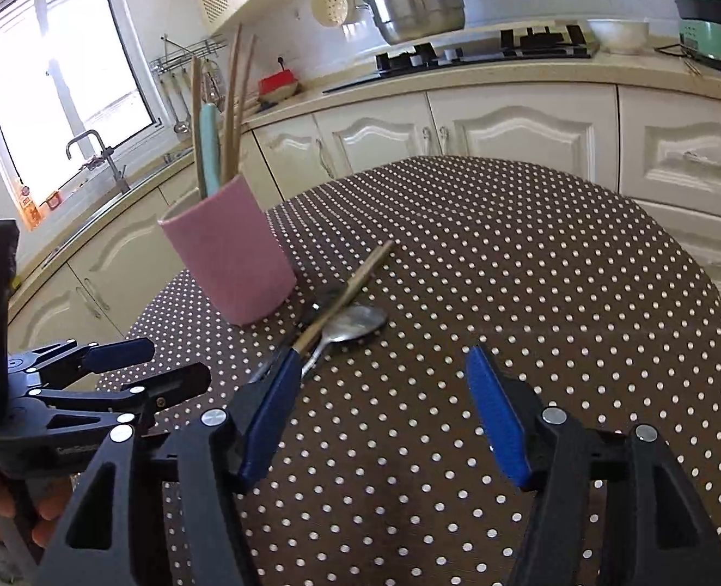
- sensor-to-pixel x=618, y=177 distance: 454 mm
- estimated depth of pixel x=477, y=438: 144 mm
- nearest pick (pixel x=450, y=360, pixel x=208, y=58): pixel x=450, y=360
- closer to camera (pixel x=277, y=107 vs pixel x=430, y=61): pixel x=430, y=61
